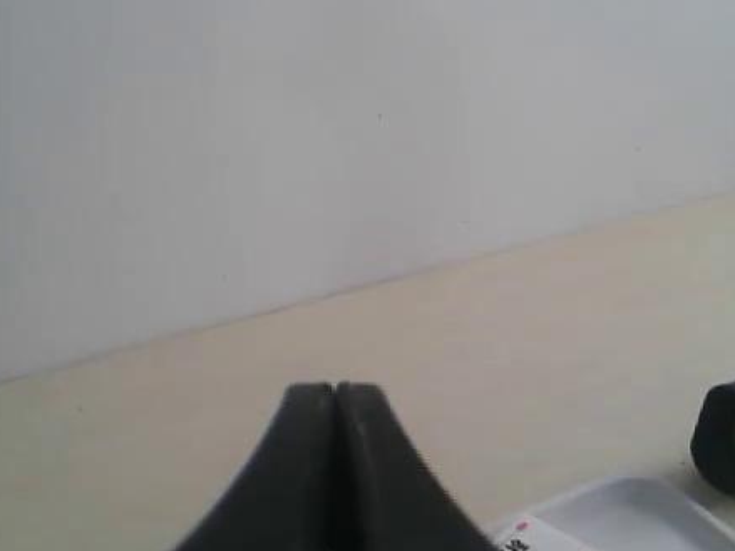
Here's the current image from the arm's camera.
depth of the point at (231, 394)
roughly 0.632 m
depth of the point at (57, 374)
roughly 0.670 m
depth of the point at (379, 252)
roughly 0.765 m
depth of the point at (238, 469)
roughly 0.553 m
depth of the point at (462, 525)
roughly 0.083 m
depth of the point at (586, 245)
roughly 0.832 m
